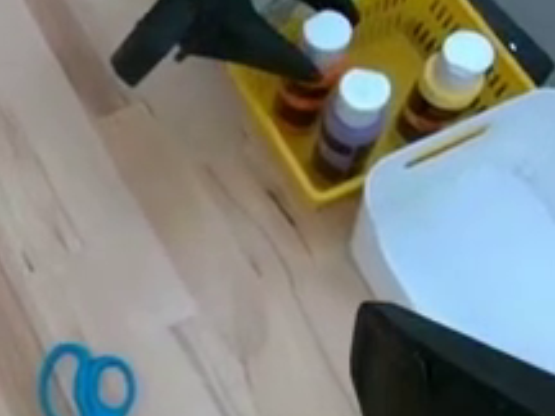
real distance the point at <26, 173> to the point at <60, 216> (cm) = 4
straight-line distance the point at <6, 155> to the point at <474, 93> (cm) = 29
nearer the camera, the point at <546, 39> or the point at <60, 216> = point at <60, 216>
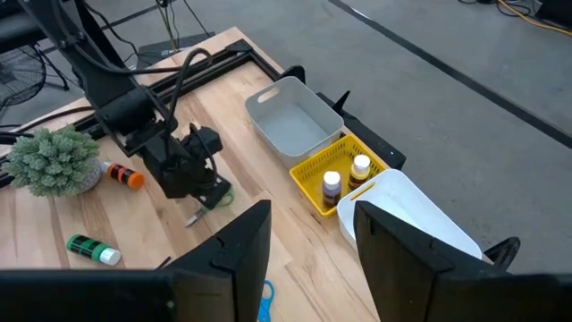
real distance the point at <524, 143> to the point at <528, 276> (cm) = 205
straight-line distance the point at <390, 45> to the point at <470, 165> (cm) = 109
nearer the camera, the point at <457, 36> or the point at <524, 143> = point at <524, 143>
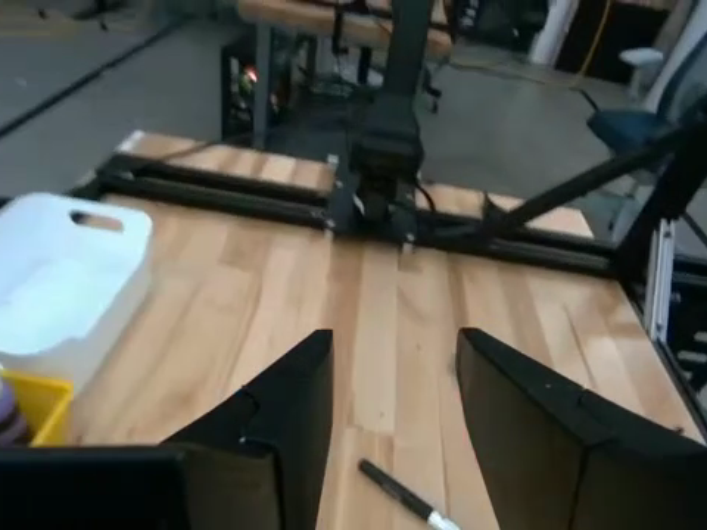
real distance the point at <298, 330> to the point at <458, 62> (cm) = 438
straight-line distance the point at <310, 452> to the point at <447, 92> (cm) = 394
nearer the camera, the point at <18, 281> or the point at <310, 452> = point at <310, 452>
